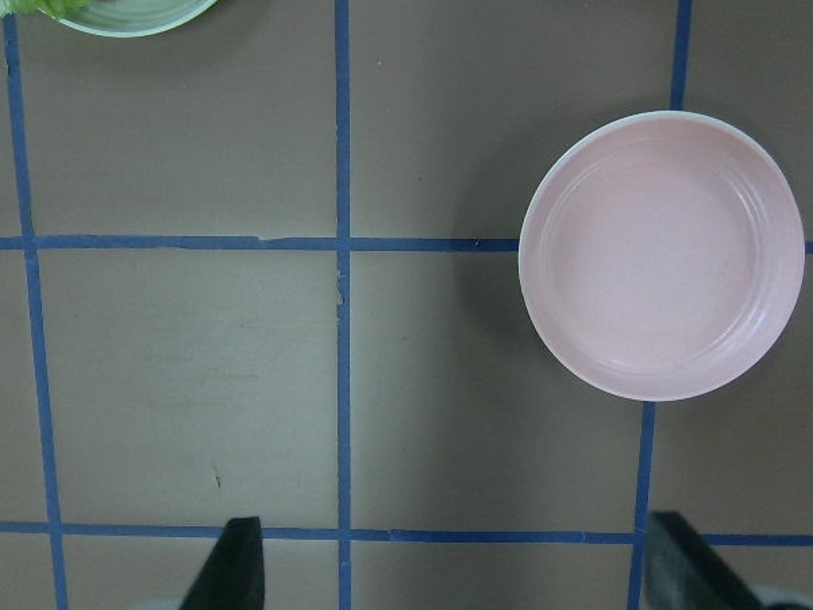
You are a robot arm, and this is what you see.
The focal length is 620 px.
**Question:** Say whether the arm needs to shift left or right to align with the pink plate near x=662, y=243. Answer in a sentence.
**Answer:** Relative to my fingers, the pink plate near x=662, y=243 is on my right.

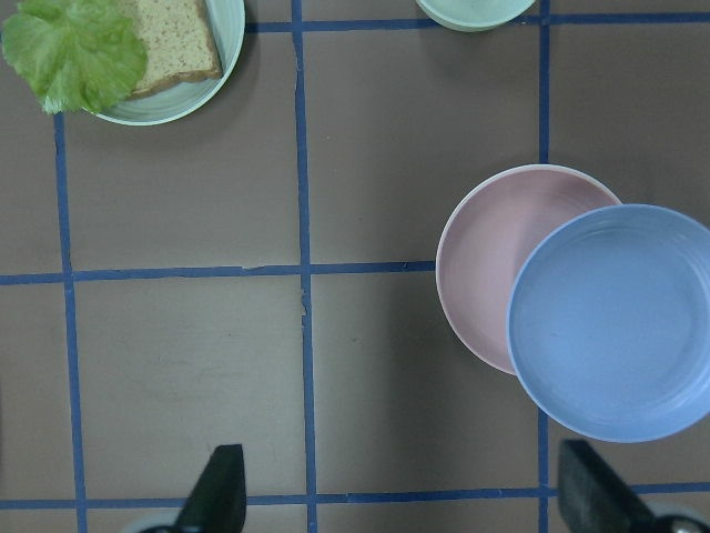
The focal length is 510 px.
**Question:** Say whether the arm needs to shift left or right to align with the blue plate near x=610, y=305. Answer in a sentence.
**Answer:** Relative to my fingers, the blue plate near x=610, y=305 is on my right.

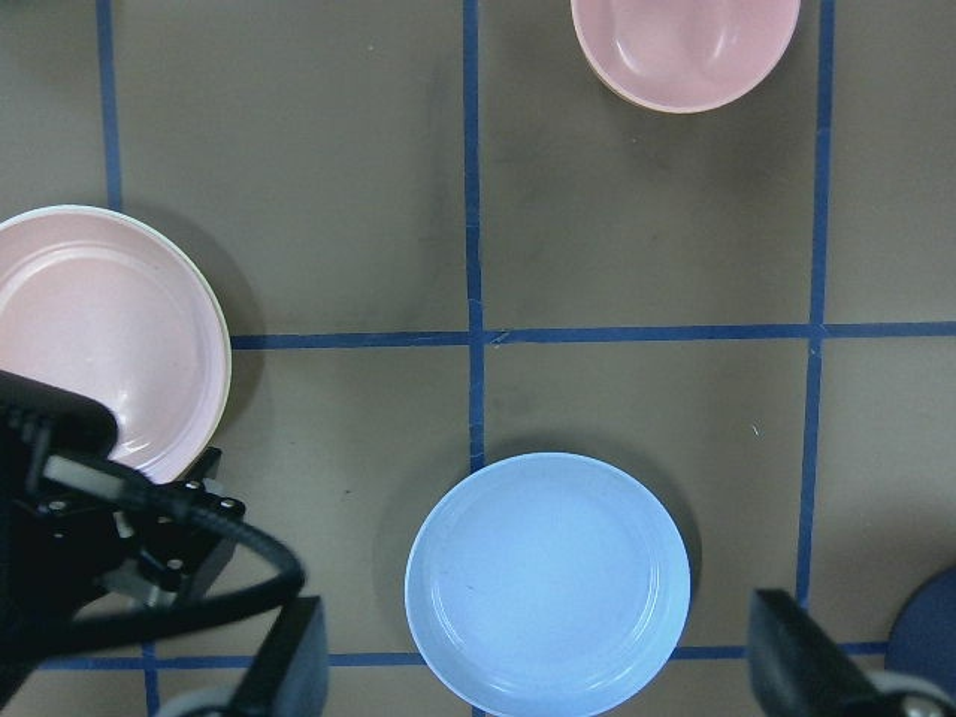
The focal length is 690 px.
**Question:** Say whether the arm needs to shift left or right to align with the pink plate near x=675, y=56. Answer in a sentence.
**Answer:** Relative to my fingers, the pink plate near x=675, y=56 is on my right.

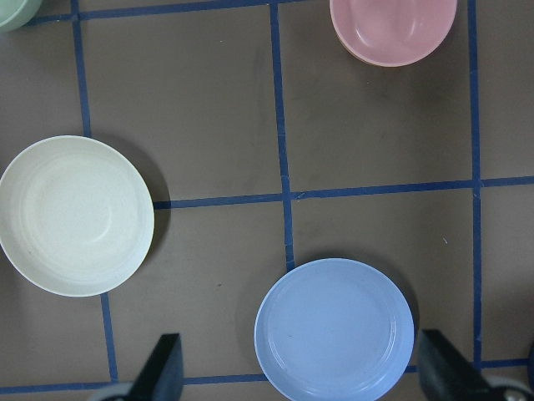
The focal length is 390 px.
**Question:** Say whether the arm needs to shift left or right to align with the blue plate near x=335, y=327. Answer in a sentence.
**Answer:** Relative to my fingers, the blue plate near x=335, y=327 is on my right.

